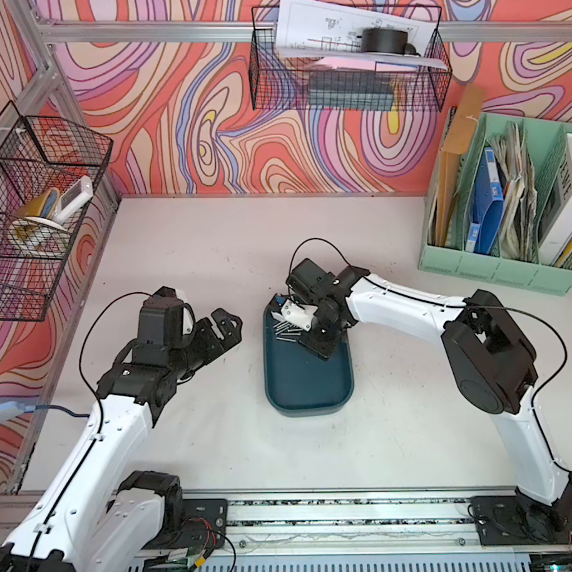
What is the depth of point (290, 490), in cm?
80.2
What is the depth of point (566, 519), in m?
0.65
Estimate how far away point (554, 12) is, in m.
0.91
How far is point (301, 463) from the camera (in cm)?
82.7
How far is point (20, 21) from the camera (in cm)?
87.1
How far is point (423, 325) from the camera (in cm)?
59.1
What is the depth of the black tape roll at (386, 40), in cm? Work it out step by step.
Real size ≈ 9.6 cm
Opposite edges: (359, 38), (412, 43)
Size in the image = √((412 − 359)² + (43 − 38)²) = 53 px
Focal length ≈ 460 px
Distance = focal length × real size ÷ size in the image = 460 × 9.6 ÷ 53 = 83.3 cm
